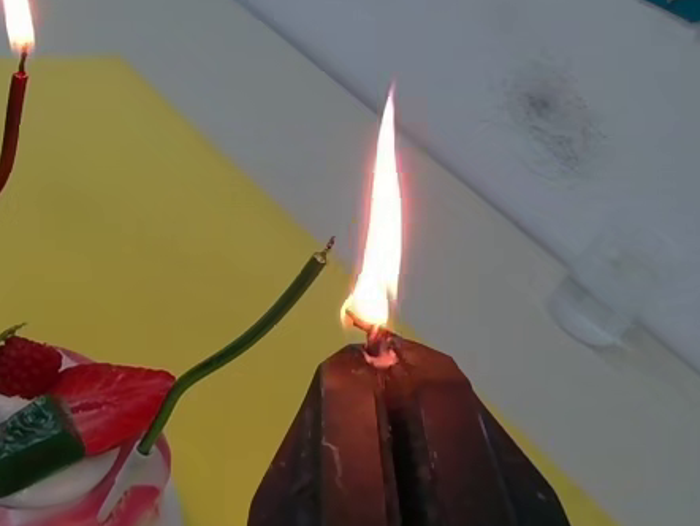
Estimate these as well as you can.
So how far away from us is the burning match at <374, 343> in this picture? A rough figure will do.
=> 9 centimetres, roughly.
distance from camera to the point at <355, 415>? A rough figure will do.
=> That's 7 centimetres.
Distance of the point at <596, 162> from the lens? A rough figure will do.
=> 68 centimetres or so.
